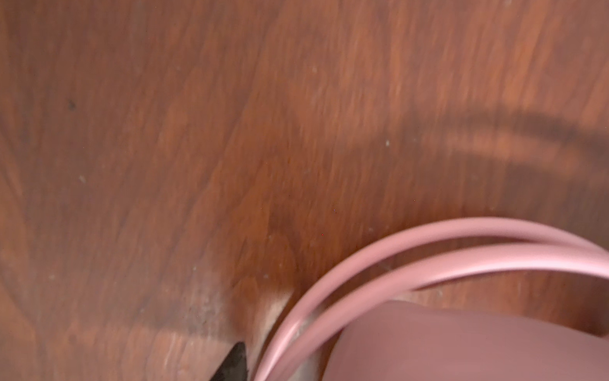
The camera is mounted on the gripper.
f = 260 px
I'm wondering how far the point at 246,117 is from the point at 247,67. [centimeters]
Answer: 1.4 centimeters
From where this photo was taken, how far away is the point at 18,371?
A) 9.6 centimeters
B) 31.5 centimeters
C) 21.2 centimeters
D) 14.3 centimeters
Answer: A) 9.6 centimeters
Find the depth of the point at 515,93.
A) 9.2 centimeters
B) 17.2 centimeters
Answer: A) 9.2 centimeters
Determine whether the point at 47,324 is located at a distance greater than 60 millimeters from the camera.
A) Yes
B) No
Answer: A) Yes
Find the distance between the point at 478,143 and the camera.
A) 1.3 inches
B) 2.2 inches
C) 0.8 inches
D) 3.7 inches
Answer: D) 3.7 inches
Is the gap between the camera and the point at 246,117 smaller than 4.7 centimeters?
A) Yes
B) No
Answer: B) No
